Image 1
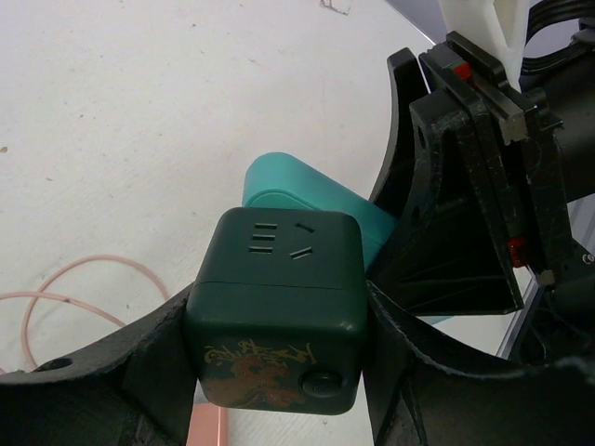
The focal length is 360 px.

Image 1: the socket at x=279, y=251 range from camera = 12.2 centimeters
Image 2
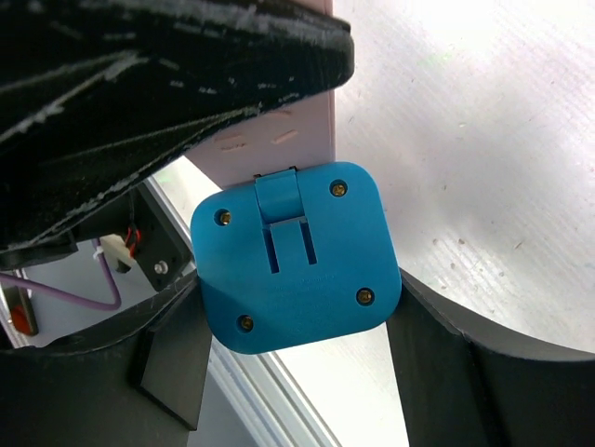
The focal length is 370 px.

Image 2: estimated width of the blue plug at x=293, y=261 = 6.4 centimeters
